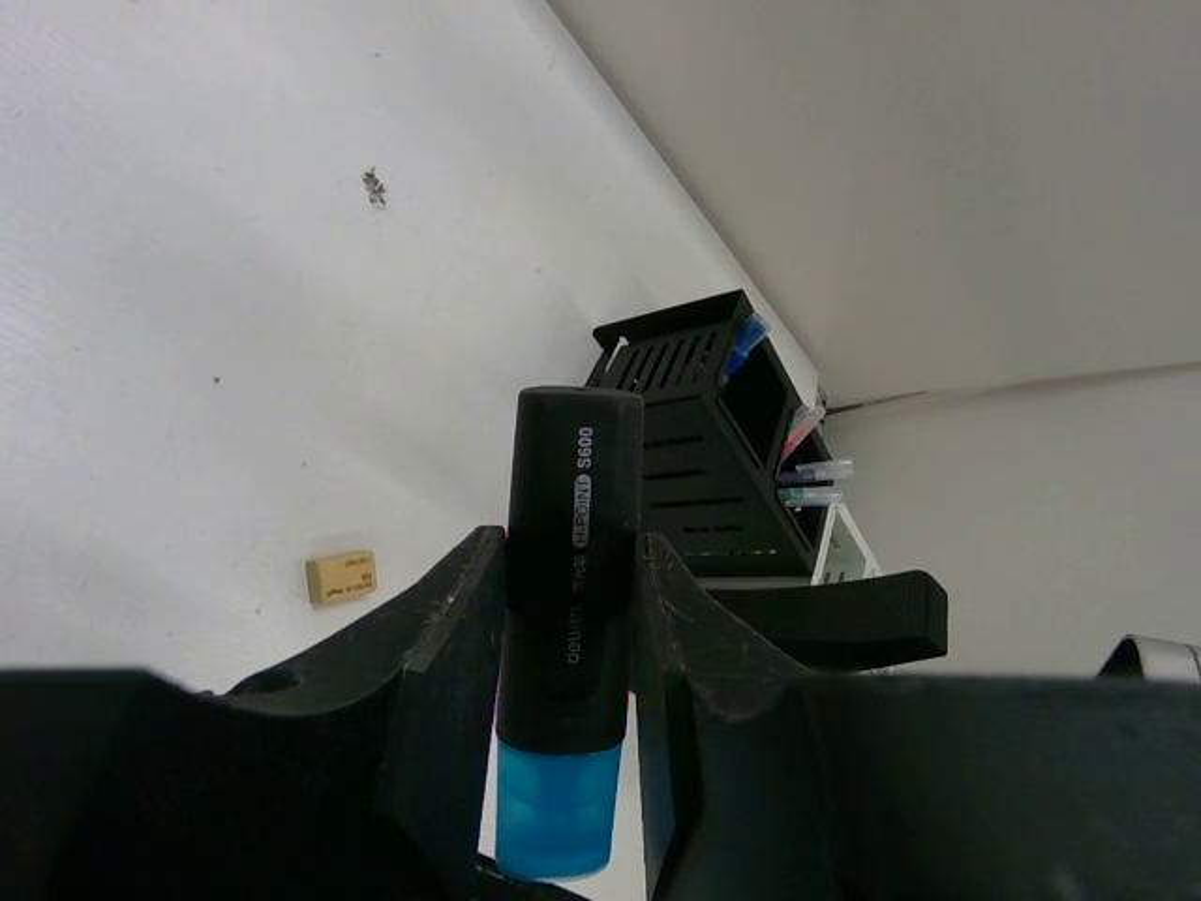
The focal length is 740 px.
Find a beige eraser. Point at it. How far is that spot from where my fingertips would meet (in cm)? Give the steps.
Where the fingertips would meet: at (566, 545), depth ≈ 14.9 cm
Beige eraser: at (340, 577), depth ≈ 36.5 cm
Ahead = object depth − fingertip depth = 36.5 − 14.9 = 21.6 cm
Right of the fingertips ≈ -12.1 cm
Down from the fingertips ≈ 4.0 cm
Total distance = √(ahead² + right² + down²) = √(21.6² + (-12.1)² + 4.0²) = 25.1 cm
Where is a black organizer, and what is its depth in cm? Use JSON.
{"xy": [693, 402], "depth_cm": 44.1}
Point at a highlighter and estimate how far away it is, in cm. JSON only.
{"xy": [573, 565], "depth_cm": 13.7}
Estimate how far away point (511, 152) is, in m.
0.519
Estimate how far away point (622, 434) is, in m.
0.135
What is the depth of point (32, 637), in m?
0.273
